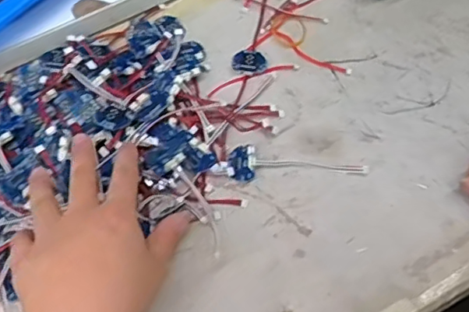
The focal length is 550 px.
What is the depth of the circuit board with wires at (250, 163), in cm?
40.7
